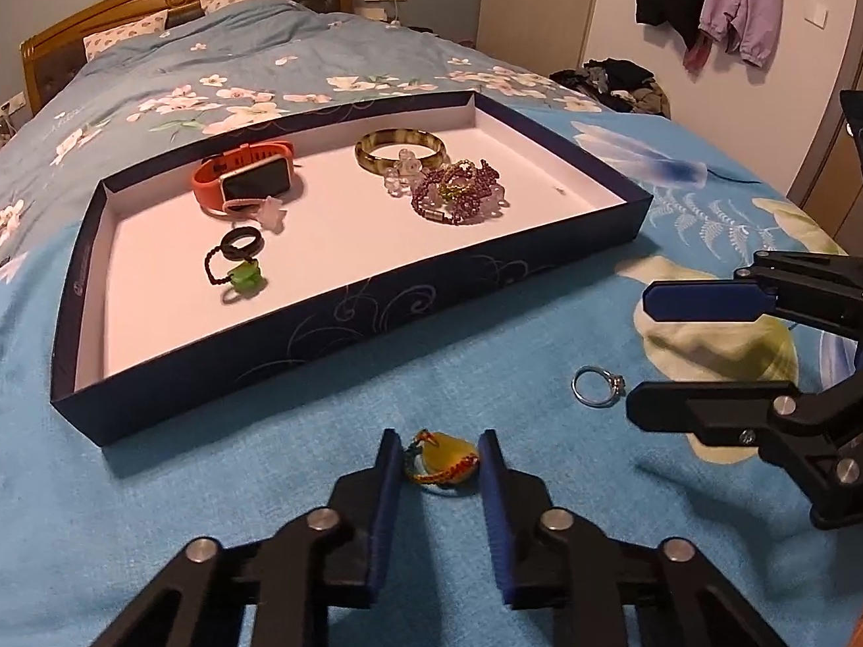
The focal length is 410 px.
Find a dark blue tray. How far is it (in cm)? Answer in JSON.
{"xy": [368, 318], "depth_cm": 14.8}
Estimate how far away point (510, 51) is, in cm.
192.6
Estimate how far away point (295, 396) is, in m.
0.139
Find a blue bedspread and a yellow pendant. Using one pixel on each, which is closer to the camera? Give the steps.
Blue bedspread: pixel (234, 535), depth ≈ 10.4 cm
Yellow pendant: pixel (444, 458), depth ≈ 12.4 cm
Comparison: 10.4 < 12.4
Answer: blue bedspread
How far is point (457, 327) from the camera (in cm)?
16.5
